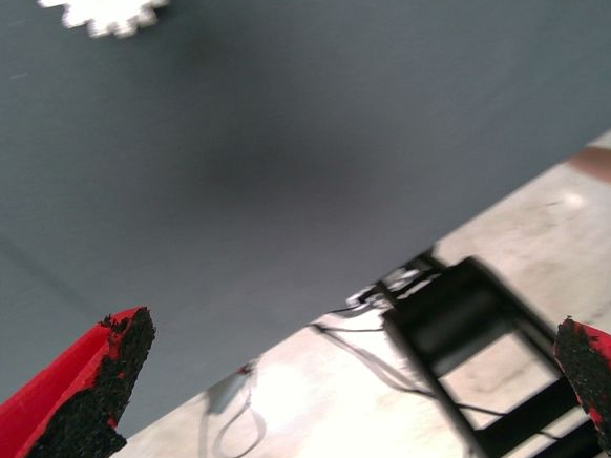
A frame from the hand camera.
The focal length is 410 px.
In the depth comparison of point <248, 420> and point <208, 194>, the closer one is point <208, 194>.
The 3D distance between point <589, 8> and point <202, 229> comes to 25.7 centimetres.
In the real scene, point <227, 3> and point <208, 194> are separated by 8.9 centimetres, point to point.
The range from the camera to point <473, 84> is 23.3 centimetres.
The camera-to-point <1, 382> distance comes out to 22.5 centimetres.
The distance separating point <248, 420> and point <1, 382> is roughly 143.5 centimetres.
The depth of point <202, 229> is 22.2 centimetres.
